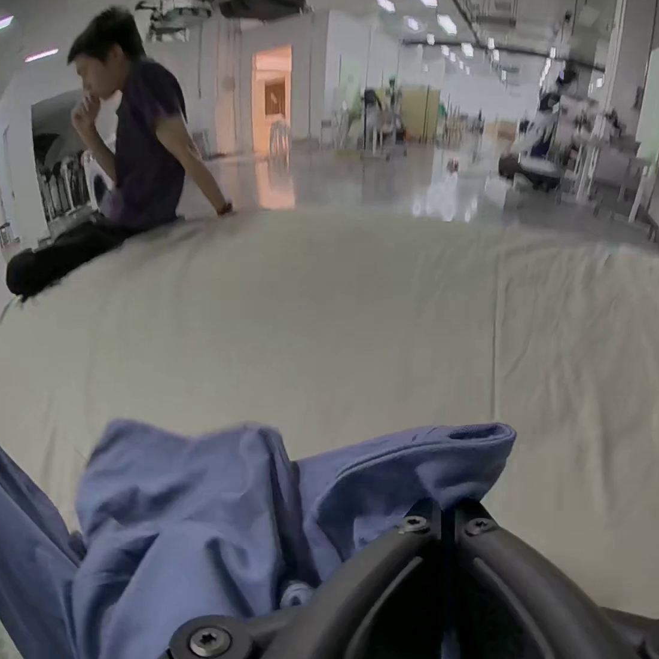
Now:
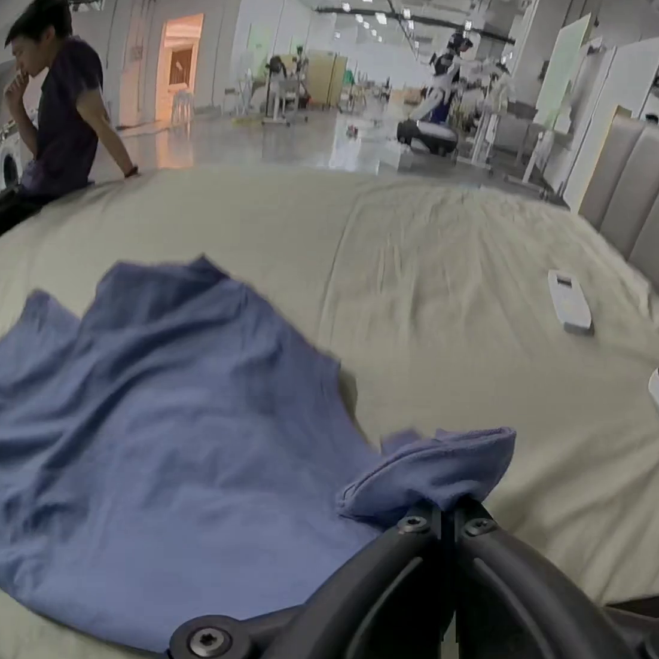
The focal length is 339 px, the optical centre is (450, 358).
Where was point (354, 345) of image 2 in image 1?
hidden
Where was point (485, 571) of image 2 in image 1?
on the gripper
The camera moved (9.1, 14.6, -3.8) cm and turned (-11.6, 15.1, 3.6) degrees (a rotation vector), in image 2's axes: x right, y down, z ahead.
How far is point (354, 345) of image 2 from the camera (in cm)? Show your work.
In image 1: hidden, so can't triangulate
Estimated depth ≈ 28.1 cm
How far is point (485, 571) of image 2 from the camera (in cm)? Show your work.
In image 1: it moves with the camera, so can't triangulate
Estimated depth ≈ 7.2 cm
